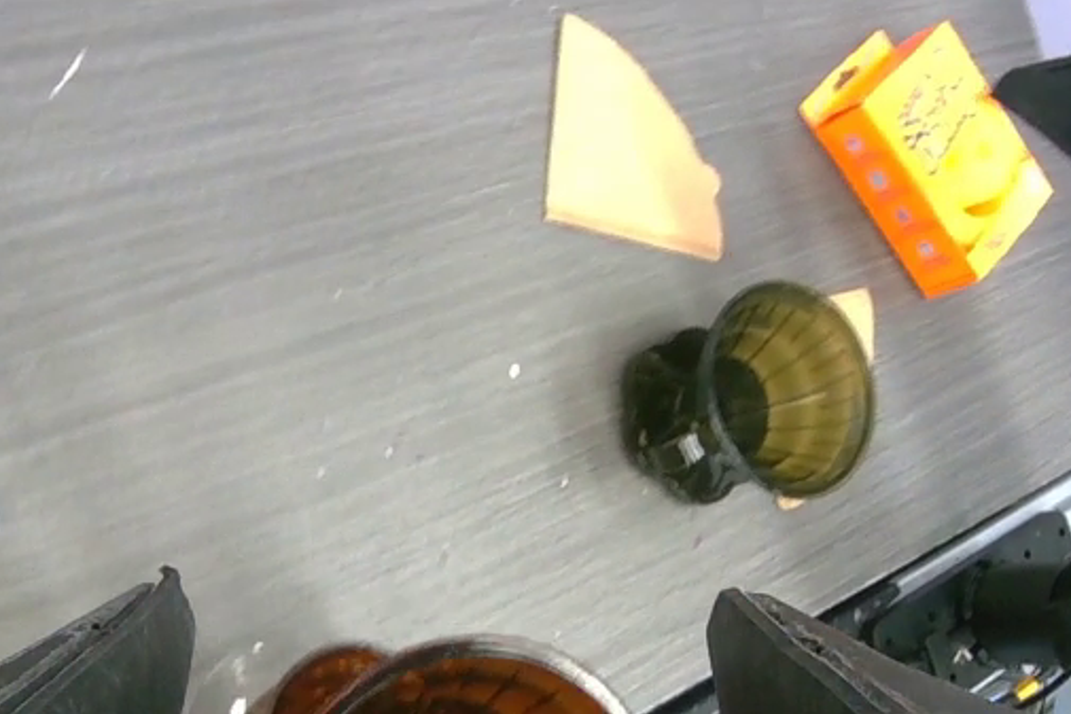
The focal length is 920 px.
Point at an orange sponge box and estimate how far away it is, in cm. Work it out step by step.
Pixel: (908, 123)
Edges: (860, 46), (1002, 255)
Apparent span = sqrt((1002 - 860)**2 + (255 - 46)**2) = 253 px
Actual span ~ 16.4 cm
Depth = focal length * actual span / apparent span = 920 * 16.4 / 253 = 59.6 cm
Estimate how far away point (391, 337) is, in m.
0.442
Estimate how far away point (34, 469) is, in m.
0.372
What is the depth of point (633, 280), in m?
0.503
